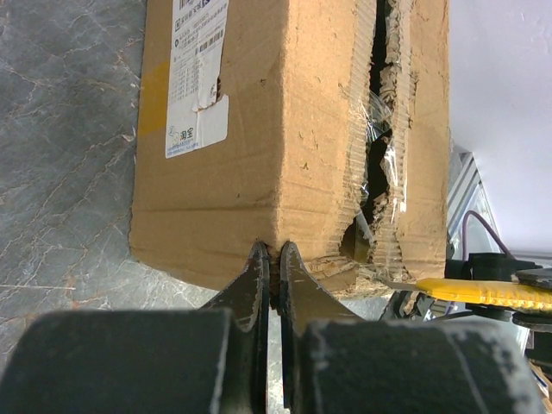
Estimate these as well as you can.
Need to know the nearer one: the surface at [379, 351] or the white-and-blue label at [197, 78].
surface at [379, 351]
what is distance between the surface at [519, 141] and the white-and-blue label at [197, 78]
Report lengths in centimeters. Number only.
66.5
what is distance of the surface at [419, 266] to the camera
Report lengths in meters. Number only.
0.205
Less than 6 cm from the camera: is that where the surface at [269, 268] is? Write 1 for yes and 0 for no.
0
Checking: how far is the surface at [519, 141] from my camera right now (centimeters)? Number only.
62.8
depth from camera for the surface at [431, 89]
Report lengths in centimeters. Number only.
21.8
